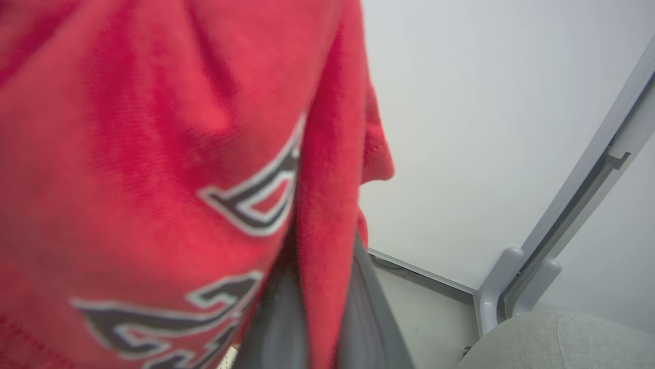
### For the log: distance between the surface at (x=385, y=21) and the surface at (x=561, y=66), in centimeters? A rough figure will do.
32 centimeters

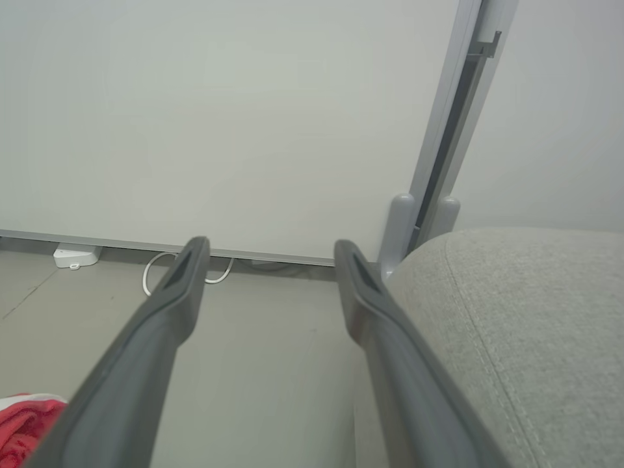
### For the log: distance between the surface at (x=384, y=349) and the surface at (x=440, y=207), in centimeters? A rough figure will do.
59 centimeters

